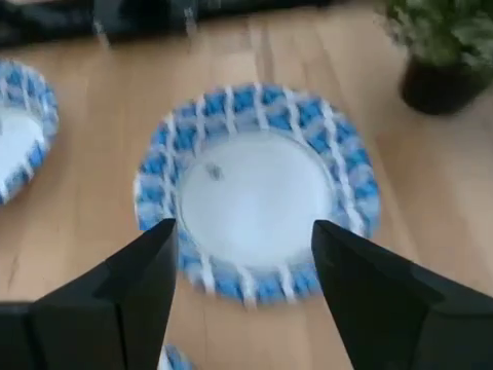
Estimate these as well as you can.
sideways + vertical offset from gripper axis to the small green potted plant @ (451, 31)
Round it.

5 inches right, then 3 inches up

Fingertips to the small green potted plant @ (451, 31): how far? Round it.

8 inches

